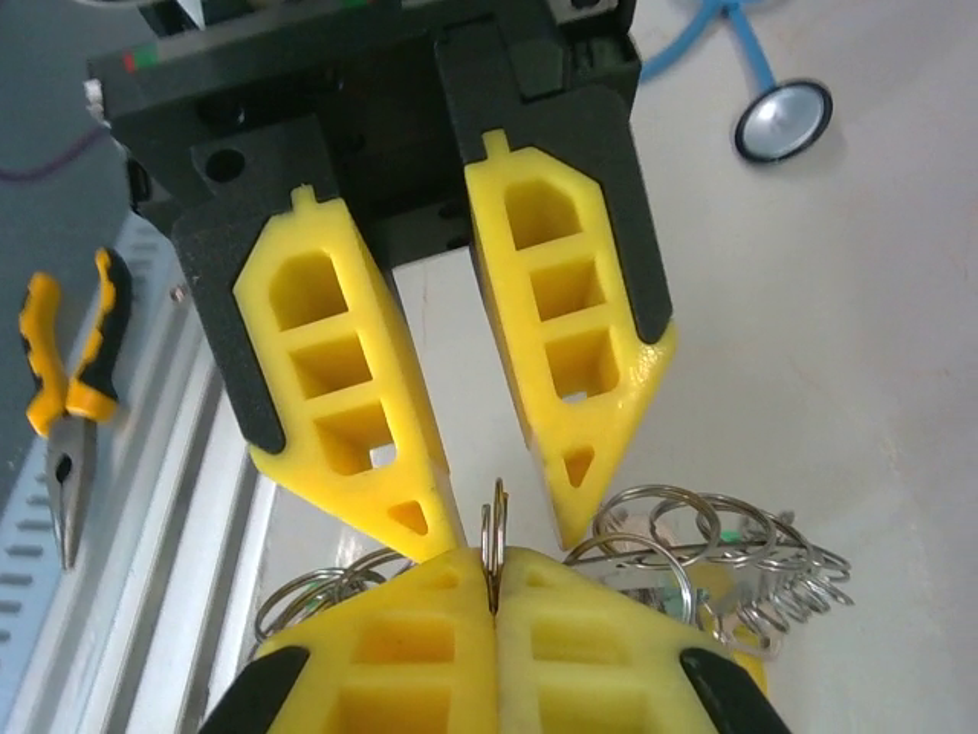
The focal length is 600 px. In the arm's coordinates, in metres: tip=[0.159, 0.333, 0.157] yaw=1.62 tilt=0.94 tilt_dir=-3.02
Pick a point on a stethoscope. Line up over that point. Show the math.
Stethoscope: pixel (789, 115)
Spot straight below the gripper: (530, 634)
Error right in the image: about 0.135 m
Error up in the image: about 0.233 m
Image right, in the arm's axes = (cos(yaw), sin(yaw)) = (cos(1.62), sin(1.62)) = (-0.049, 0.999)
Image up, in the arm's axes = (-sin(yaw), cos(yaw)) = (-0.999, -0.049)
Move = error right * image right + error up * image up = 0.135 * (-0.049, 0.999) + 0.233 * (-0.999, -0.049) = (-0.239, 0.123) m
New position = tip + move = (0.159, 0.333) + (-0.239, 0.123) = (-0.080, 0.456) m
Length of the move = sqrt((-0.239)^2 + 0.123^2) = 0.269 m
Already lined up (within 0.02 m)? 0.269 >= 0.02, so no
